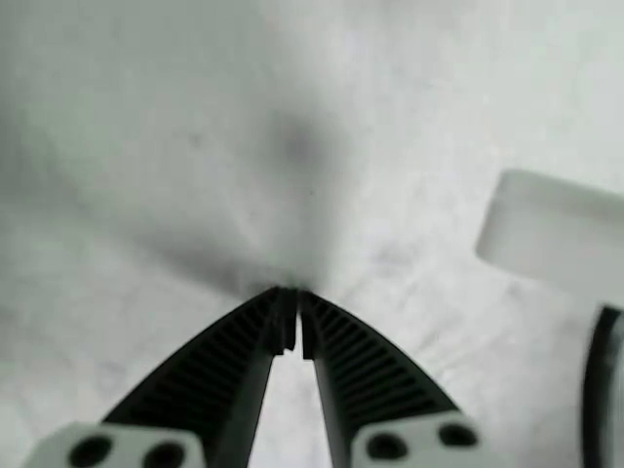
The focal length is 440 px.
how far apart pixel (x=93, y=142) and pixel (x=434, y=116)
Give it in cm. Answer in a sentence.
Taking depth into account, pixel (x=93, y=142) and pixel (x=434, y=116) are 11.4 cm apart.
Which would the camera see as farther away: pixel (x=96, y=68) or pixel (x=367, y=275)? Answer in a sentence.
In this photo, of pixel (x=96, y=68) and pixel (x=367, y=275), the more distant one is pixel (x=367, y=275).
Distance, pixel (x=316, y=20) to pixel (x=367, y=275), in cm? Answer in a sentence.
Going straight from pixel (x=316, y=20) to pixel (x=367, y=275) covers 9.1 cm.
